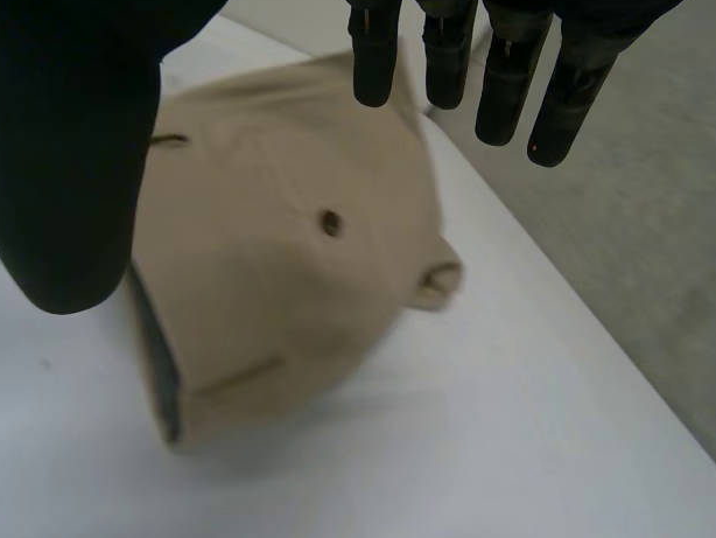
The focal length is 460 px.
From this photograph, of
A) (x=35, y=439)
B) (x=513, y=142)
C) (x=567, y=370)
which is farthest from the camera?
(x=513, y=142)

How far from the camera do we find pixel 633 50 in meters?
0.668

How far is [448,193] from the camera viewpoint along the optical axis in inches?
28.76

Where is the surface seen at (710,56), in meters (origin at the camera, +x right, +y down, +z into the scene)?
(0.461, -0.278, 0.597)

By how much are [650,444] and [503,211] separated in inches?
15.86

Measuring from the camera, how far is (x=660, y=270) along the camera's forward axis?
0.621 metres

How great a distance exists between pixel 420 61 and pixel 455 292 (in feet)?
1.656

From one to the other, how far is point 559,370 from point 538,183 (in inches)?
13.80

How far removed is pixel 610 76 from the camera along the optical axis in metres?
0.691

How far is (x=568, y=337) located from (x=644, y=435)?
138mm

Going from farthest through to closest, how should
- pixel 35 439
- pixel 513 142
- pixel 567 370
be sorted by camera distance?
pixel 513 142 → pixel 567 370 → pixel 35 439

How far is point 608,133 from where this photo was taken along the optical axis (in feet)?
2.258

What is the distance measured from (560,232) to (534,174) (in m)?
0.113

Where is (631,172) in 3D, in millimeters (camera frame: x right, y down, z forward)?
(394, -140, 658)

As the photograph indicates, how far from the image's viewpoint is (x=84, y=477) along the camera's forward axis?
327 mm

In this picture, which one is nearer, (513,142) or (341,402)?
(341,402)

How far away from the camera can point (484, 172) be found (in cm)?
85.1

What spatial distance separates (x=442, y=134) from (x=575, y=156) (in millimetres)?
270

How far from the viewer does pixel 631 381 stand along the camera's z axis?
0.600 metres

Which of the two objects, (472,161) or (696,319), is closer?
(696,319)

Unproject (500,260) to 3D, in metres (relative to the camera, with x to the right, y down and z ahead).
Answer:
(0.204, -0.012, 0.658)

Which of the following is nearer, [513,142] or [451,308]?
[451,308]

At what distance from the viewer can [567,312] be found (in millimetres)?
644
